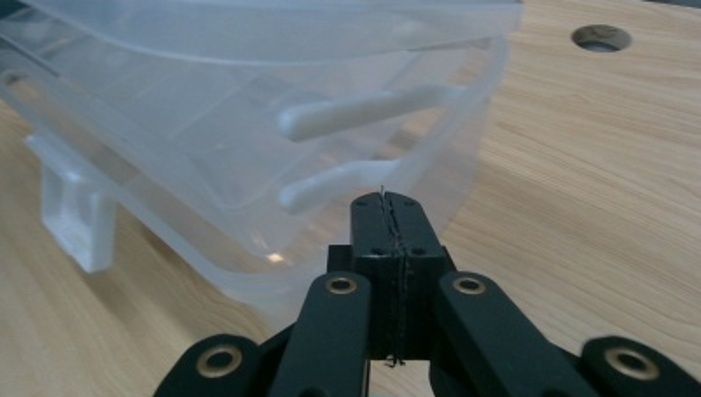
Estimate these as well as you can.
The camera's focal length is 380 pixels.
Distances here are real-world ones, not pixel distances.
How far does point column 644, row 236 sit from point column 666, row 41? 225 mm.
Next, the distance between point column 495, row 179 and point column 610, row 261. 85 mm.
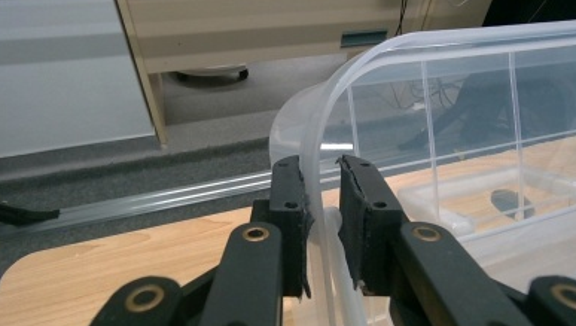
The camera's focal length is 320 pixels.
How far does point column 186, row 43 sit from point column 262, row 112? 524 mm.
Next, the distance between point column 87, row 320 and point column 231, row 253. 284 mm.
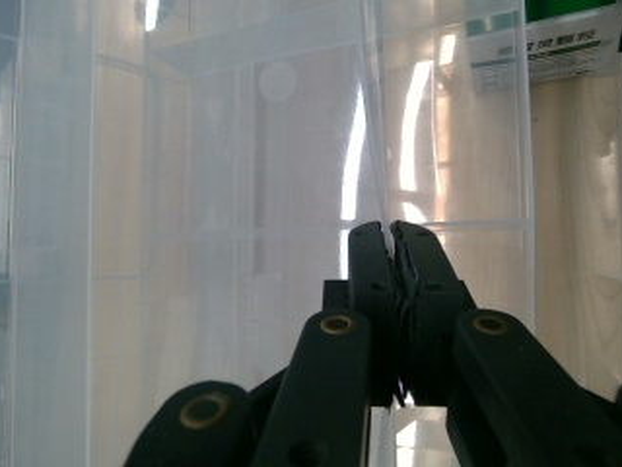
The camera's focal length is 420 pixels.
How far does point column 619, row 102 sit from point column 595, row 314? 129 mm.
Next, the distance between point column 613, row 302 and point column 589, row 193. 67 mm.
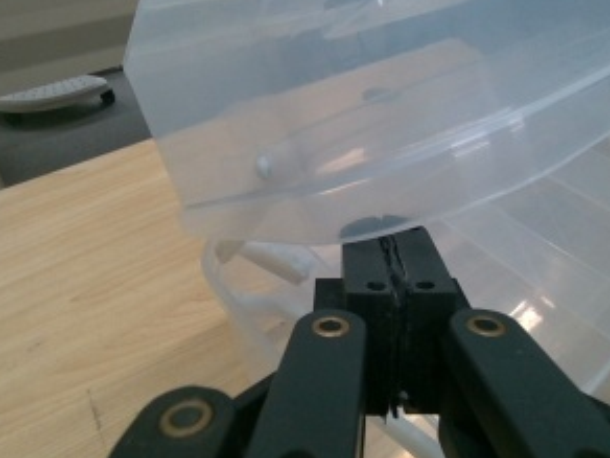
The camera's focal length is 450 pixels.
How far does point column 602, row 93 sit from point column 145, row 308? 305 mm.
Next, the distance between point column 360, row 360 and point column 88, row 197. 422 mm.
